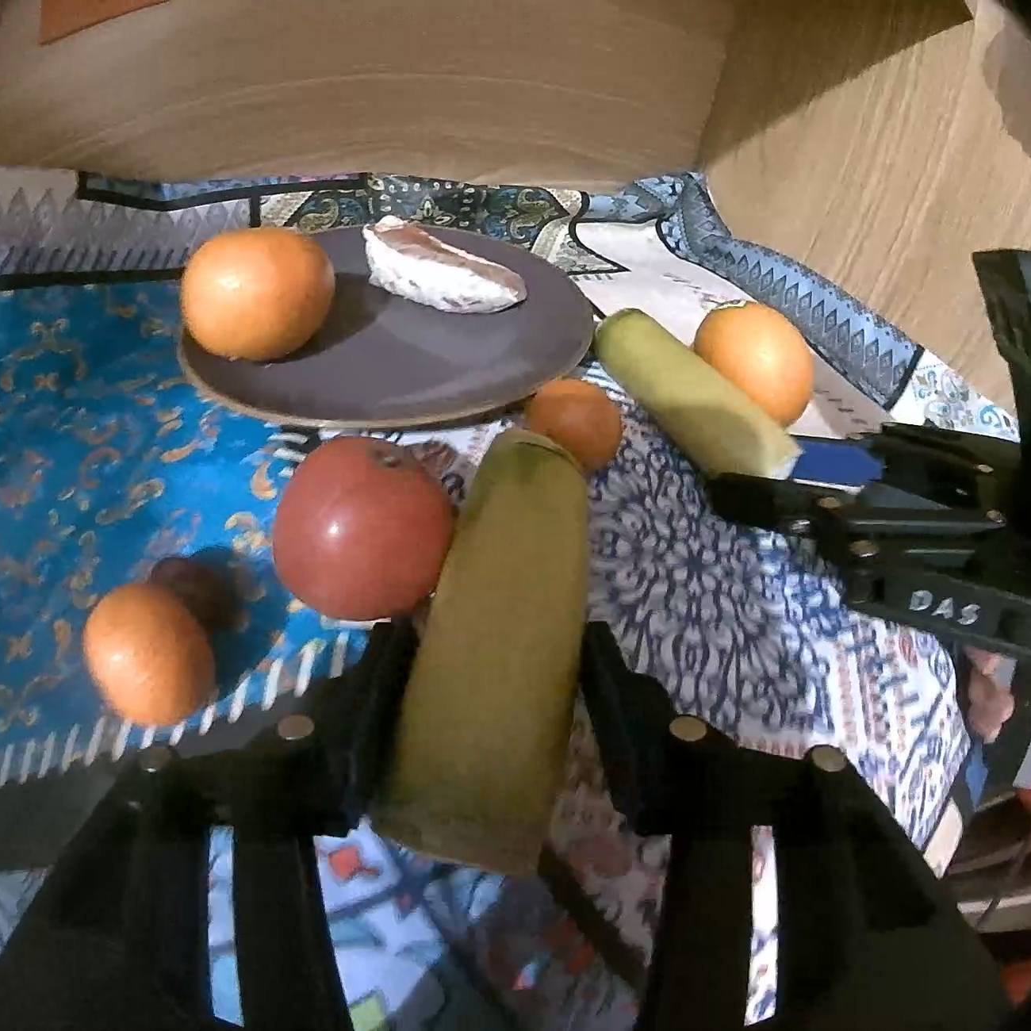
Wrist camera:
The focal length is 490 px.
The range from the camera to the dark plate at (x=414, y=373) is eight inches.
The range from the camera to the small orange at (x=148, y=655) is three inches.
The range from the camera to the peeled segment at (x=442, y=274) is eight inches.
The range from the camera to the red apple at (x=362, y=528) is four inches.
